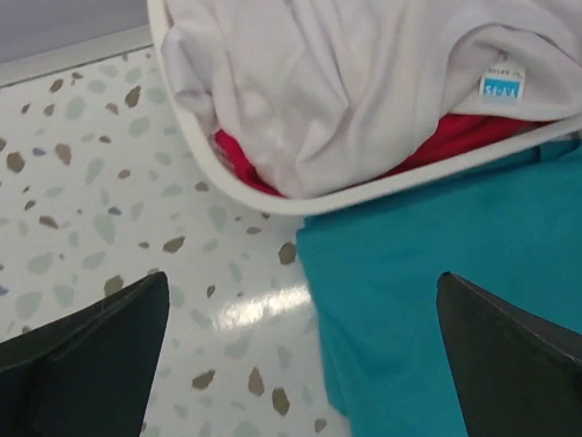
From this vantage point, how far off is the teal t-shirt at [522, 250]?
34 cm.
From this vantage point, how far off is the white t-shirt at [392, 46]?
28 cm.
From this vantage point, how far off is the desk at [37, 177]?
39 cm.
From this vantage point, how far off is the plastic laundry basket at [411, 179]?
29 cm.
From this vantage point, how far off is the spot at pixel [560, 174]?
35 cm.
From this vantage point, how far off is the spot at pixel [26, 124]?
40 cm.
